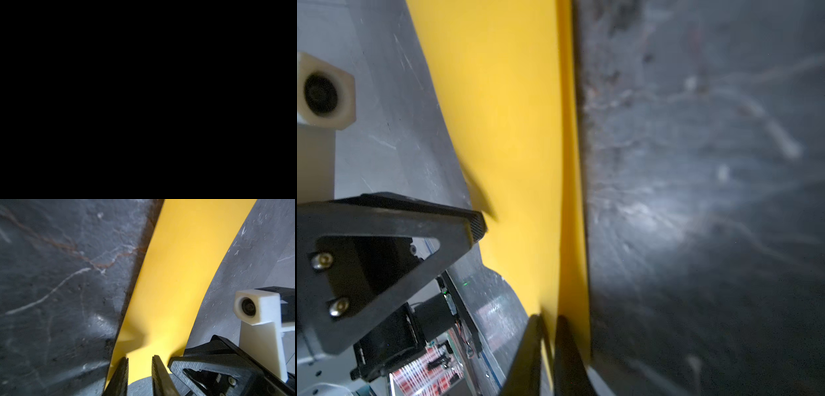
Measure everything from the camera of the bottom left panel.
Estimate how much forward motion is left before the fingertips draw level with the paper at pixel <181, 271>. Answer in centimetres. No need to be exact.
3 cm.
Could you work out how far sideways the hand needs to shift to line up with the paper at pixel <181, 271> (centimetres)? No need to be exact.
3 cm right.
